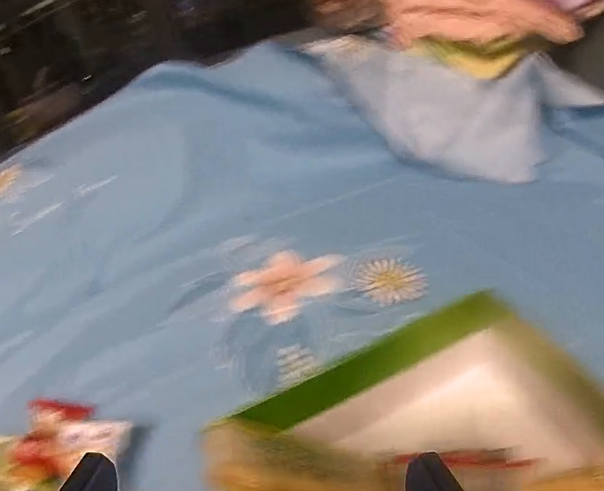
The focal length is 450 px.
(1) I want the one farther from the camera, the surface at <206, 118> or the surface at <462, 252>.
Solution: surface at <206, 118>
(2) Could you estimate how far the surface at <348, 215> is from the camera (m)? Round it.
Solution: 0.52
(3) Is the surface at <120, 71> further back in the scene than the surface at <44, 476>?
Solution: Yes
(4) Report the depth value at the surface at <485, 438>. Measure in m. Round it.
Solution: 0.25
